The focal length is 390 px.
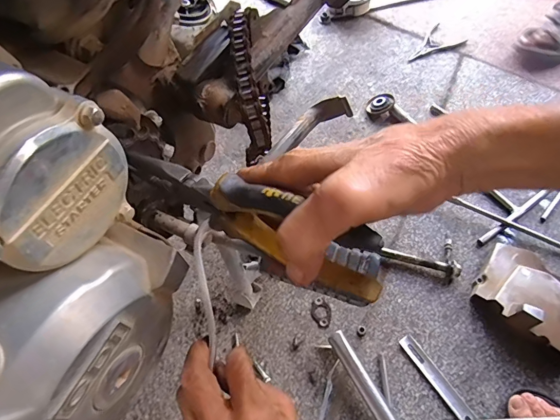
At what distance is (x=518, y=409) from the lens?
0.498 m

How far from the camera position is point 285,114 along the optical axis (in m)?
0.827

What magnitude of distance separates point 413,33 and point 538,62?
30.1 centimetres

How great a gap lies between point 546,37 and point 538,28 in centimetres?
2.9

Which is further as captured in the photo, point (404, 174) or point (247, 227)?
point (247, 227)

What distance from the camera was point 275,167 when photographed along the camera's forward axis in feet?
0.700

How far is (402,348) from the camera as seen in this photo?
1.865 feet

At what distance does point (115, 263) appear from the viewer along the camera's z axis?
0.217 m

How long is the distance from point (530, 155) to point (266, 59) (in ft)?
0.797

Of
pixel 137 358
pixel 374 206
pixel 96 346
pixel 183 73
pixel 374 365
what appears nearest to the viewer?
pixel 374 206

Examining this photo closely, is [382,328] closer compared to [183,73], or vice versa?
[183,73]

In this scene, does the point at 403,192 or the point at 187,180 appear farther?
the point at 187,180

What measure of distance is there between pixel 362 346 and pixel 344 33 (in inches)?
30.18

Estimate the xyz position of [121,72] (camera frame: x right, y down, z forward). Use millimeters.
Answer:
(-119, -104, 297)

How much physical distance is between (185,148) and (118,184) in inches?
8.21

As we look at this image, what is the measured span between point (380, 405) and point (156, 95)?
1.494ft

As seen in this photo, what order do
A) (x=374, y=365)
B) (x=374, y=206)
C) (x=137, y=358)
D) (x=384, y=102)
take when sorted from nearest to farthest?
(x=374, y=206), (x=137, y=358), (x=374, y=365), (x=384, y=102)

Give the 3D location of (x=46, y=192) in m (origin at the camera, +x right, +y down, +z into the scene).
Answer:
(-0.099, -0.008, 0.171)

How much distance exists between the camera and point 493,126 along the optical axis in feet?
0.585

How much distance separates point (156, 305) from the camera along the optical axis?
0.236 m

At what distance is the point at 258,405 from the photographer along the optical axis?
25.8 centimetres

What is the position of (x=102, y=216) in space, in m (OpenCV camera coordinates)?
(-0.093, 0.003, 0.210)

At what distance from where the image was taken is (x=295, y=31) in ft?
1.254
